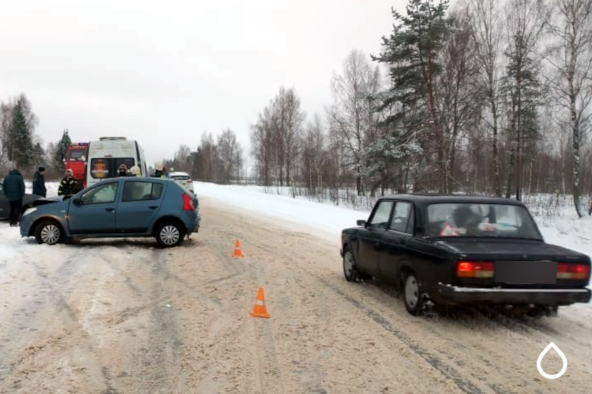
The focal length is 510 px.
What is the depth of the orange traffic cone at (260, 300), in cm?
619.1
